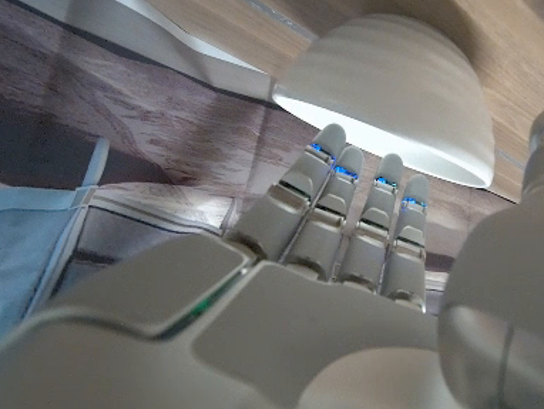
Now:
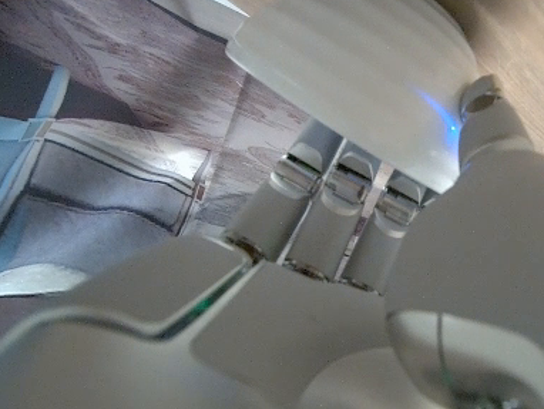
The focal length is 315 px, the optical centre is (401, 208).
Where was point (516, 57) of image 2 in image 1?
[512, 54]
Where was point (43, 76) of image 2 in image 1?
[88, 148]
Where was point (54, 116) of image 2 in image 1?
[97, 183]
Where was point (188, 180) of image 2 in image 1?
[216, 228]
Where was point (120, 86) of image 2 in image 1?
[151, 149]
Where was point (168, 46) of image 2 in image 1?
[191, 107]
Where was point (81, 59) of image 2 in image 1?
[119, 129]
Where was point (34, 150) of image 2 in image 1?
[81, 216]
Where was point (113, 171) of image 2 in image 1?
[149, 228]
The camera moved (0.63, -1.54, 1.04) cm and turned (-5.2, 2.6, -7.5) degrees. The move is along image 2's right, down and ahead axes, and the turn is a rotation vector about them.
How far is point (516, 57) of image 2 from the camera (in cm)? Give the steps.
Same point in image 1: (512, 54)
Lens distortion: small, but non-square pixels can throw off triangulation
Estimated depth ≈ 15.4 cm
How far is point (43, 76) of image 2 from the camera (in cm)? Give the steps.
Same point in image 1: (88, 148)
Lens distortion: small, but non-square pixels can throw off triangulation
Estimated depth ≈ 30.3 cm
